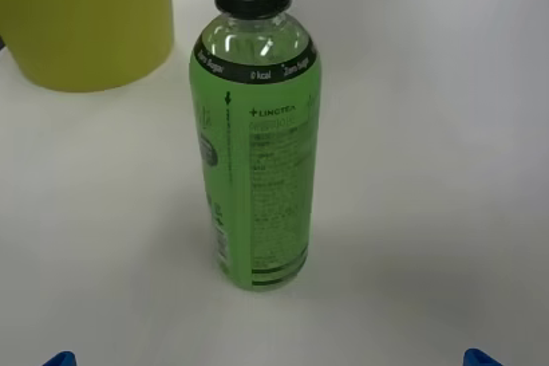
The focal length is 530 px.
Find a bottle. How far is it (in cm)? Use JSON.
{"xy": [255, 83], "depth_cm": 22.5}
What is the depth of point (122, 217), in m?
0.39
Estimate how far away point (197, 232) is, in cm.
37.7
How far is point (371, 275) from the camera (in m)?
0.35
